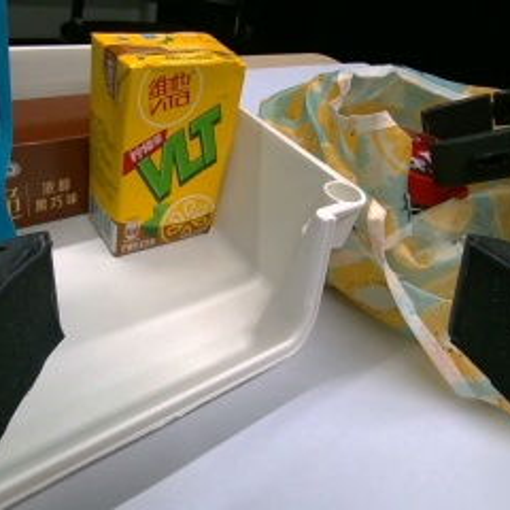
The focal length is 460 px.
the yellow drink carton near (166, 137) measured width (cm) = 7
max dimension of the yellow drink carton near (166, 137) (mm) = 110
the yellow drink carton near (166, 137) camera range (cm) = 22
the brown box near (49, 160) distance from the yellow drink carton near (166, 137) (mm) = 67
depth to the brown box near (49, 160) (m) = 0.24
